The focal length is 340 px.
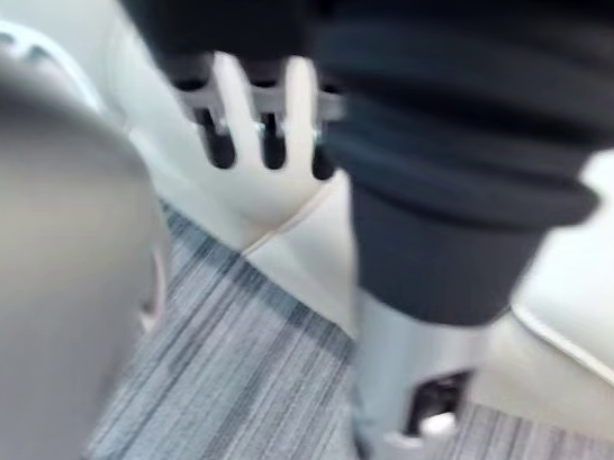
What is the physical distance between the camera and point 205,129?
167 mm

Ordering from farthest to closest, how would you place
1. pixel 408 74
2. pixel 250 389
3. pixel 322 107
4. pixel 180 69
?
pixel 250 389, pixel 322 107, pixel 180 69, pixel 408 74

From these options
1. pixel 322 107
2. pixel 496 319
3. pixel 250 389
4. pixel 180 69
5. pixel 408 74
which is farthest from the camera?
pixel 250 389

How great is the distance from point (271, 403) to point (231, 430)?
0.234 feet

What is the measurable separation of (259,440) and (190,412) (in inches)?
4.64

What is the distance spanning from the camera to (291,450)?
21.53 inches

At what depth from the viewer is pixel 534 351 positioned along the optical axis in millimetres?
275

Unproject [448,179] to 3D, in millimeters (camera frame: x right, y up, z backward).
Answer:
(26, 9, -61)

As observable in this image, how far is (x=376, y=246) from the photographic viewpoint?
7.7cm

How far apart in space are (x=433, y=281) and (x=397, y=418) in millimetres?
45

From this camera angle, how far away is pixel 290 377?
574 mm

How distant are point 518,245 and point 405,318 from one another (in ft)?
0.10

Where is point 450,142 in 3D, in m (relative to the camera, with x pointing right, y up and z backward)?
(0.025, 0.015, -0.060)

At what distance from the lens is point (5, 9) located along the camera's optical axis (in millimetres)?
300

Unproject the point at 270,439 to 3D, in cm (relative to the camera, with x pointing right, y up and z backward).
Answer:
(-5.9, -33.7, -54.0)

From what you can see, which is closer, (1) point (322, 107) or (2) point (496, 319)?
(2) point (496, 319)

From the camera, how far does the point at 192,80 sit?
124mm

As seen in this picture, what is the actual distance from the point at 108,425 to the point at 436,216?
584 millimetres

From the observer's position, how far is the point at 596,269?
25.6 centimetres

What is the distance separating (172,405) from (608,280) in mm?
550

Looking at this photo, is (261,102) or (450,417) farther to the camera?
(261,102)

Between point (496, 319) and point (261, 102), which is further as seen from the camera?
point (261, 102)

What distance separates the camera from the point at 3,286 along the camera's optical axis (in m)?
0.15
